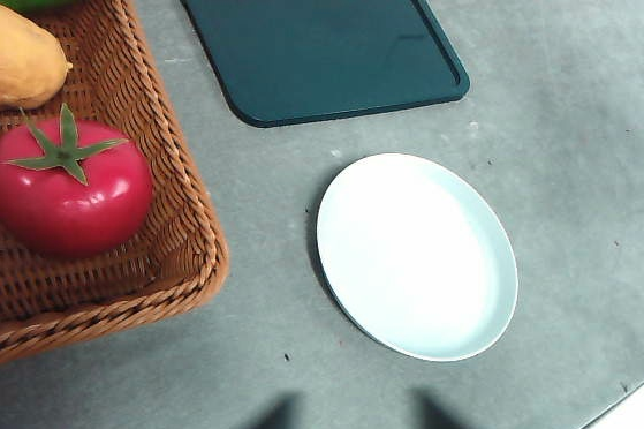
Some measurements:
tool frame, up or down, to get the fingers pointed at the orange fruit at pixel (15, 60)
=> up
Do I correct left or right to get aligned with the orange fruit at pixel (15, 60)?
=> left
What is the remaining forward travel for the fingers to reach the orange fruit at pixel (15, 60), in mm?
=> ~225 millimeters
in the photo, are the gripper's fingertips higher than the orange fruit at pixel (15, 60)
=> no
